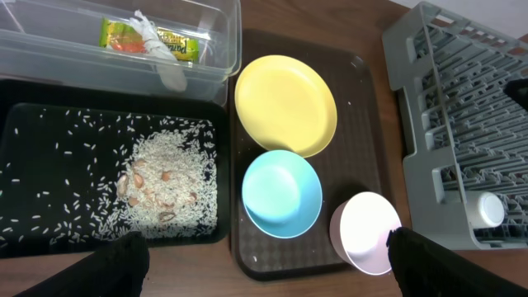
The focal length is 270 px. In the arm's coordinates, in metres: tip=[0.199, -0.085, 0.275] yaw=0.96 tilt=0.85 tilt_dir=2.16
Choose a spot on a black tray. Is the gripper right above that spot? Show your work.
Black tray: at (41, 166)
Where the gripper would land: (179, 238)
Gap right in the image ~ -0.163 m
Gap up in the image ~ 0.078 m
Image right, in the arm's axes = (cos(yaw), sin(yaw)) = (cos(0.96), sin(0.96)) = (0.574, 0.819)
Image up, in the arm's axes = (-sin(yaw), cos(yaw)) = (-0.819, 0.574)
Move = gap right * image right + gap up * image up = -0.163 * (0.574, 0.819) + 0.078 * (-0.819, 0.574) = (-0.157, -0.089) m
Target = tip + move = (0.199, -0.085) + (-0.157, -0.089) = (0.042, -0.174) m
Distance to move = sqrt((-0.157)**2 + (-0.089)**2) = 0.180 m
Lined up (within 0.02 m)? 0.180 >= 0.02, so no
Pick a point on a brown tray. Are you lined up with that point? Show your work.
Brown tray: at (349, 165)
Where the gripper would land: (179, 238)
Gap right in the image ~ 0.277 m
Gap up in the image ~ 0.126 m
Image right, in the arm's axes = (cos(yaw), sin(yaw)) = (cos(0.96), sin(0.96)) = (0.574, 0.819)
Image up, in the arm's axes = (-sin(yaw), cos(yaw)) = (-0.819, 0.574)
Move = gap right * image right + gap up * image up = 0.277 * (0.574, 0.819) + 0.126 * (-0.819, 0.574) = (0.056, 0.299) m
Target = tip + move = (0.199, -0.085) + (0.056, 0.299) = (0.255, 0.214) m
Distance to move = sqrt(0.056**2 + 0.299**2) = 0.304 m
Lined up (within 0.02 m)? 0.304 >= 0.02, so no
